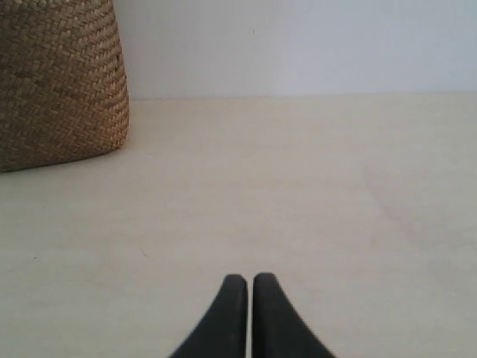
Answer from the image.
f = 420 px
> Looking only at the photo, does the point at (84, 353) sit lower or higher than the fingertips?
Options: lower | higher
lower
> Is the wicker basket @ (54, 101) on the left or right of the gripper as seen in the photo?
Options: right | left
left
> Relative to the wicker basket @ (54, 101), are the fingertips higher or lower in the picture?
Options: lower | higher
lower
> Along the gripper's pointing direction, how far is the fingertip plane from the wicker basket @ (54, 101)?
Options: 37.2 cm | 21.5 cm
37.2 cm
